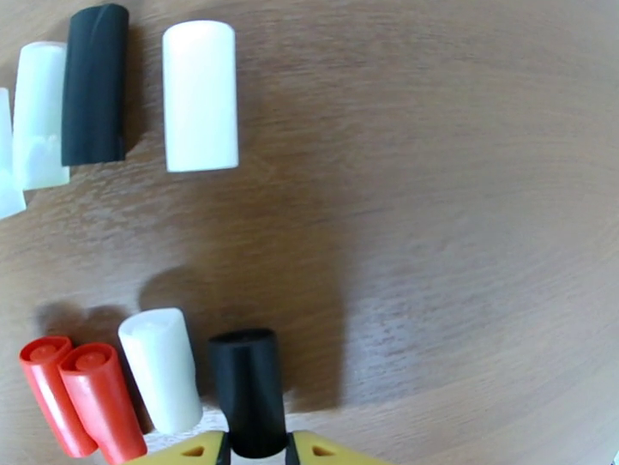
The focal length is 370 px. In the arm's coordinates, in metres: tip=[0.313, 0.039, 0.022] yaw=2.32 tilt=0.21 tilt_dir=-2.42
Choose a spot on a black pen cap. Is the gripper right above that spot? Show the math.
Black pen cap: pixel (246, 390)
Where the gripper would land: (275, 438)
Offset right in the picture ≈ -0.007 m
Offset up in the picture ≈ 0.017 m
Picture right, in the arm's axes = (cos(yaw), sin(yaw)) = (cos(2.32), sin(2.32)) = (-0.681, 0.732)
Picture up, in the arm's axes = (-sin(yaw), cos(yaw)) = (-0.732, -0.681)
Move = offset right * picture right + offset up * picture up = -0.007 * (-0.681, 0.732) + 0.017 * (-0.732, -0.681) = (-0.008, -0.017) m
Goal = tip + move = (0.313, 0.039) + (-0.008, -0.017) = (0.305, 0.022) m
Length of the move = sqrt((-0.008)^2 + (-0.017)^2) = 0.019 m
Lined up (within 0.02 m)? 0.019 < 0.02, so yes
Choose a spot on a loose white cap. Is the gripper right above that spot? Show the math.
Loose white cap: pixel (161, 370)
Where the gripper would land: (275, 438)
Offset right in the picture ≈ -0.028 m
Offset up in the picture ≈ 0.023 m
Picture right, in the arm's axes = (cos(yaw), sin(yaw)) = (cos(2.32), sin(2.32)) = (-0.681, 0.732)
Picture up, in the arm's axes = (-sin(yaw), cos(yaw)) = (-0.732, -0.681)
Move = offset right * picture right + offset up * picture up = -0.028 * (-0.681, 0.732) + 0.023 * (-0.732, -0.681) = (0.002, -0.036) m
Goal = tip + move = (0.313, 0.039) + (0.002, -0.036) = (0.315, 0.003) m
Length of the move = sqrt(0.002^2 + (-0.036)^2) = 0.036 m
Lined up (within 0.02 m)? 0.036 >= 0.02, so no
